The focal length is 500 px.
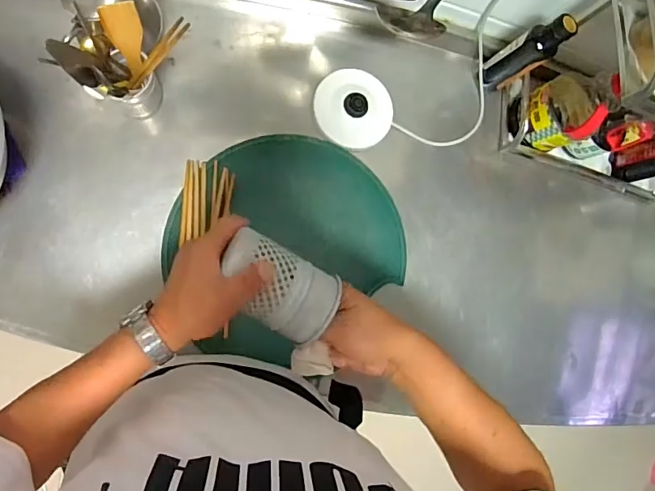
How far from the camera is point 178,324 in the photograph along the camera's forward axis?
40.5 centimetres

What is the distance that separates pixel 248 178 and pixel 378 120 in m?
0.218

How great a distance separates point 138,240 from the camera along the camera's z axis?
0.677 m

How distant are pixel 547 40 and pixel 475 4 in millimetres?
133

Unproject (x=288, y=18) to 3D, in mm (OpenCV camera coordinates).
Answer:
(-63, -470, 964)

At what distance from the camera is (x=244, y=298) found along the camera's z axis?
413 mm

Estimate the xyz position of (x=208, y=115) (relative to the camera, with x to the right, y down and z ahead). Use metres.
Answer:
(-0.270, -0.302, 1.108)

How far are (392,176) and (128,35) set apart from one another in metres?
0.435

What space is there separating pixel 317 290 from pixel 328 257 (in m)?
0.287

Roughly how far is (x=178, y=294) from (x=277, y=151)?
346 millimetres

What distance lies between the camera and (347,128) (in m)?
0.727

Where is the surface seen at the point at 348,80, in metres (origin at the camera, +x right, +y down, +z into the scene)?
(0.039, -0.242, 0.720)

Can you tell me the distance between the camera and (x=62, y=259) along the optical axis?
0.652 meters

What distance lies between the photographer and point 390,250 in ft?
2.420

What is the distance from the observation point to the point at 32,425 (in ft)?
1.137

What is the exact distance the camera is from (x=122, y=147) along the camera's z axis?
696 millimetres

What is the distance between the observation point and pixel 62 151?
2.176 ft
